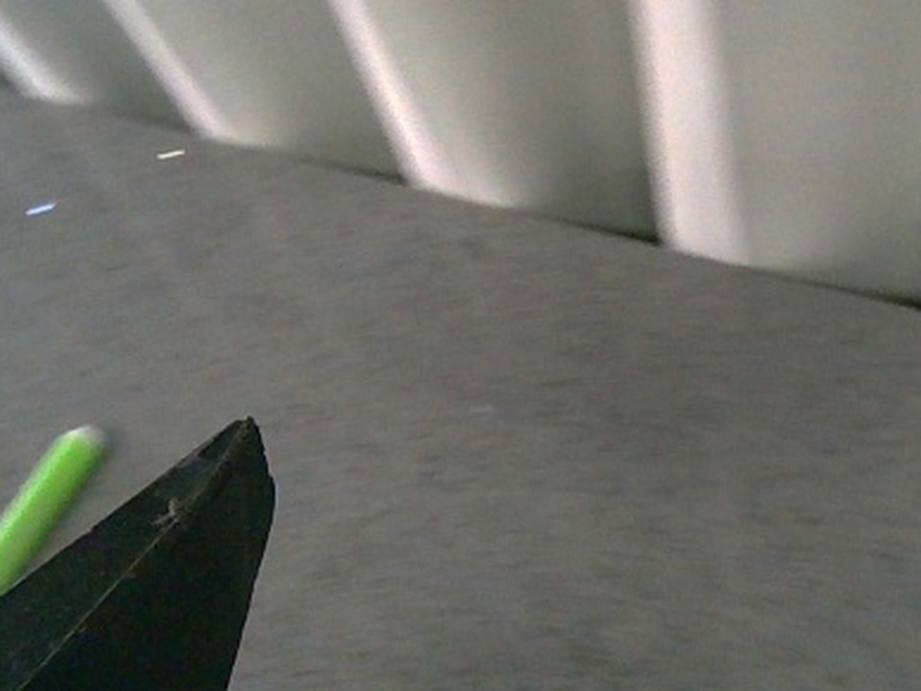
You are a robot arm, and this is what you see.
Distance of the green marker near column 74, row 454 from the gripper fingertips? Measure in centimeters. 37.7
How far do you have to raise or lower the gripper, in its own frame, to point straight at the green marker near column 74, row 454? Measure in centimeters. 21.0 down
